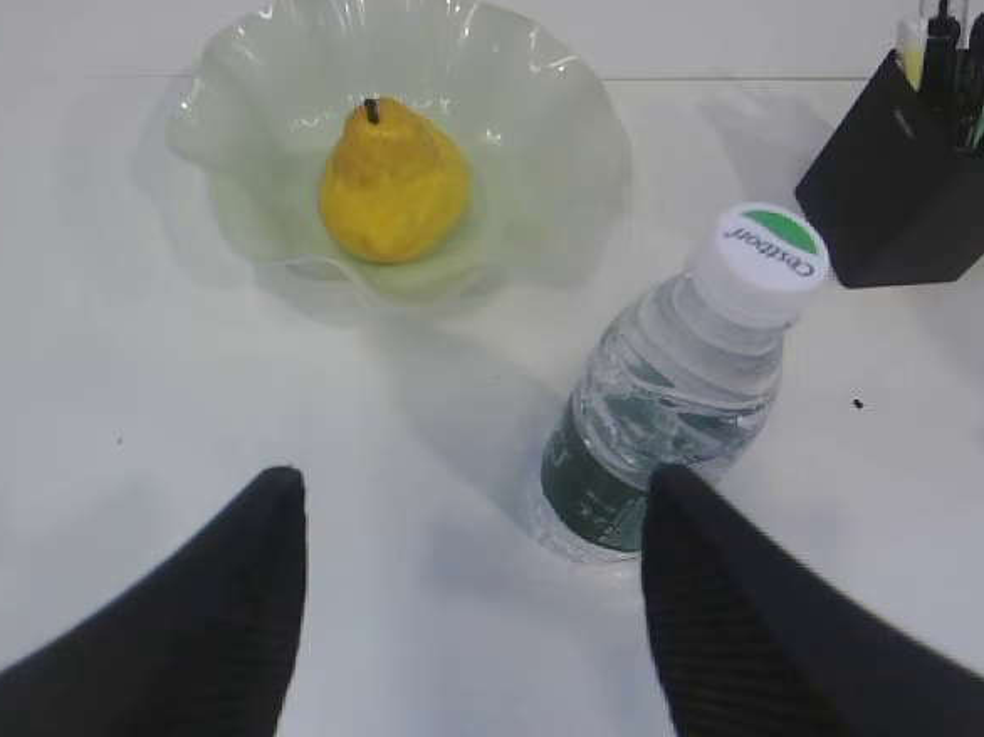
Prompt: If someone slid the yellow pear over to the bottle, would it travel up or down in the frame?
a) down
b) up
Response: a

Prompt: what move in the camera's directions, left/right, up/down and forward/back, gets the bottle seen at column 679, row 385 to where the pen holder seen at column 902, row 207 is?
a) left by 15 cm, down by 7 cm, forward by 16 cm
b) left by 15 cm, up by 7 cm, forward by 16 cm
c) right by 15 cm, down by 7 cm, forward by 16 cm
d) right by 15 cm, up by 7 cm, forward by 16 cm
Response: d

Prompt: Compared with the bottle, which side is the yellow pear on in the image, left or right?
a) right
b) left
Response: b

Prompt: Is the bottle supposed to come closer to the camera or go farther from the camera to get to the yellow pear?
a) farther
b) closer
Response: a

